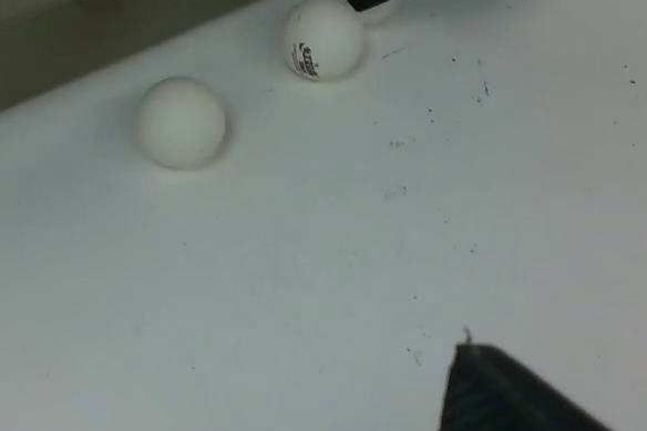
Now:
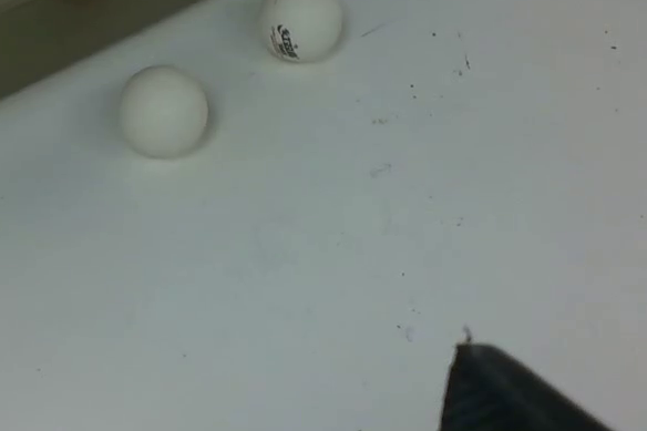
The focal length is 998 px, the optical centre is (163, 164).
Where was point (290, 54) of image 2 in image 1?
[311, 73]
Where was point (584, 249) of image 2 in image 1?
[596, 282]
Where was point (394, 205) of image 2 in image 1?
[408, 228]
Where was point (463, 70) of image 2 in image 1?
[482, 96]
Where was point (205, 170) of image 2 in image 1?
[220, 183]
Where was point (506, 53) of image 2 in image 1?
[526, 82]
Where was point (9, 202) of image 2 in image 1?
[24, 205]
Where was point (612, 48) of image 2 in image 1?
[632, 82]
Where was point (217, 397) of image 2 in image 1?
[223, 411]
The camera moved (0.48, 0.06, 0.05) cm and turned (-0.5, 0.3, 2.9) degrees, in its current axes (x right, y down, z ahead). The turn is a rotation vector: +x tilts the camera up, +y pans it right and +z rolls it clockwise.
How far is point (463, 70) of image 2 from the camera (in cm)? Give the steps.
In image 1: (482, 96)
Lens distortion: small
Corrected for the turn = (482, 96) rotated by (0.5, -0.3, -2.9) degrees = (472, 71)
Disparity in x = 472 − 463 = 9 px, too small to triangulate
Depth by eye ≈ 49.8 cm
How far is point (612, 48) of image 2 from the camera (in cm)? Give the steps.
In image 1: (632, 82)
Lens distortion: small
Corrected for the turn = (632, 82) rotated by (0.5, -0.3, -2.9) degrees = (621, 50)
Disparity in x = 621 − 612 = 9 px, too small to triangulate
Depth by eye ≈ 51.3 cm
